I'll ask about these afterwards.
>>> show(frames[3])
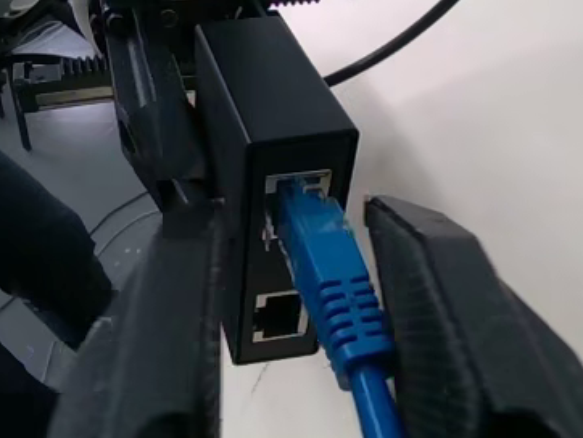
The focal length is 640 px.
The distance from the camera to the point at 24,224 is 77.1 cm.
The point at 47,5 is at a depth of 23.8 cm.
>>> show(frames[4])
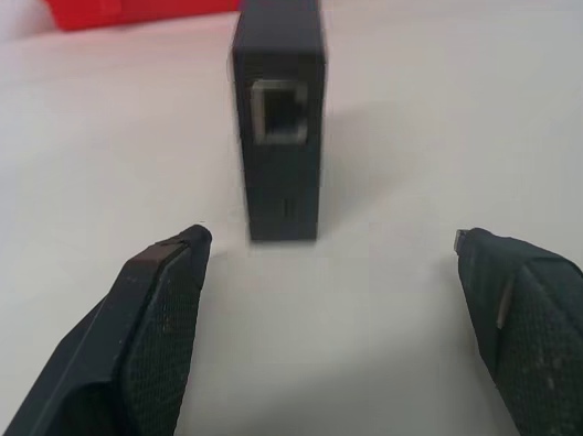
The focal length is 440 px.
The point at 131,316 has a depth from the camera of 6.5 cm.
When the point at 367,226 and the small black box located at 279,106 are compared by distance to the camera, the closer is the small black box located at 279,106.
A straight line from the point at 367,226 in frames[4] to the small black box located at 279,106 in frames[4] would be 4.8 cm long.
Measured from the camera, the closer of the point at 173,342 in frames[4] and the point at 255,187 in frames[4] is the point at 173,342 in frames[4].
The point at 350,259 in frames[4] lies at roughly 11.9 cm from the camera.
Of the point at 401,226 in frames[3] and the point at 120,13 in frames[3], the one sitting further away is the point at 120,13 in frames[3].
